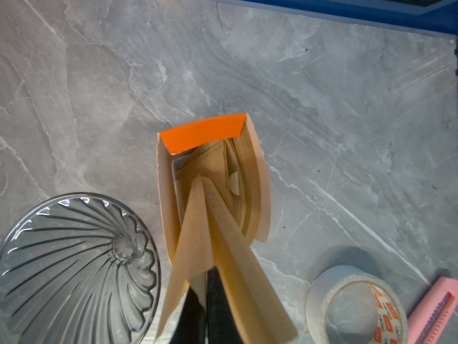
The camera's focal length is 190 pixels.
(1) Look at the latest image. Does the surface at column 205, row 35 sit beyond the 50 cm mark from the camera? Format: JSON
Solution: {"value": false}
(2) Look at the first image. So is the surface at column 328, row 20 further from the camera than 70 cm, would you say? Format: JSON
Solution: {"value": false}
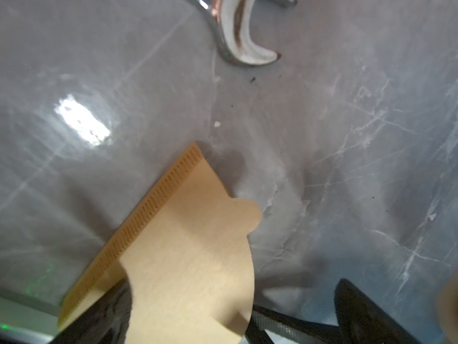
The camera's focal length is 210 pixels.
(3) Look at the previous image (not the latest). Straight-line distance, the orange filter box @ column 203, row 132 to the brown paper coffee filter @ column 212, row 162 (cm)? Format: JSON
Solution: {"value_cm": 2.5}
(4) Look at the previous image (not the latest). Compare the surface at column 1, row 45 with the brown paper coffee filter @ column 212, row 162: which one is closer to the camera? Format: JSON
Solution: {"value": "brown paper coffee filter @ column 212, row 162"}
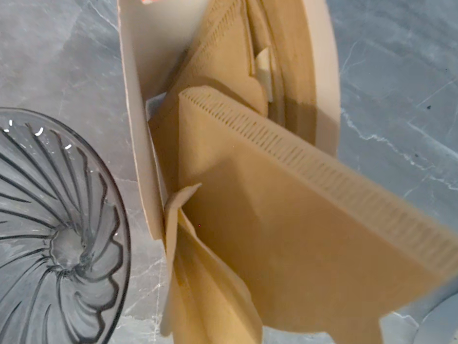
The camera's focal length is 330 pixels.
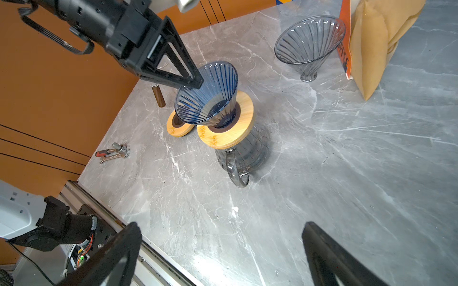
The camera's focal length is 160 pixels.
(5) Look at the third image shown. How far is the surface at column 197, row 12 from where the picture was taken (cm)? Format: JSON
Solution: {"value_cm": 13.7}
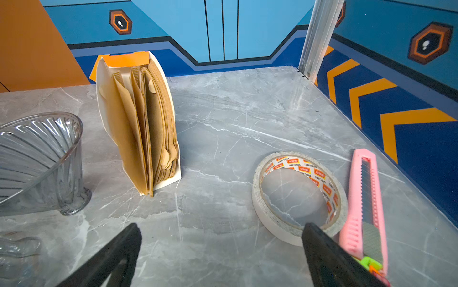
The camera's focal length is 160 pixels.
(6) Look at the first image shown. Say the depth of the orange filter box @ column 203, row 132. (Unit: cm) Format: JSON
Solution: {"value_cm": 11.2}
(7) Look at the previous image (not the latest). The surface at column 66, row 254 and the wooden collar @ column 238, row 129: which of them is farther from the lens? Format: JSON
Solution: {"value": "surface at column 66, row 254"}
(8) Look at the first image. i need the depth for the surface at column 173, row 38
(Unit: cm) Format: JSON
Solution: {"value_cm": 22.8}
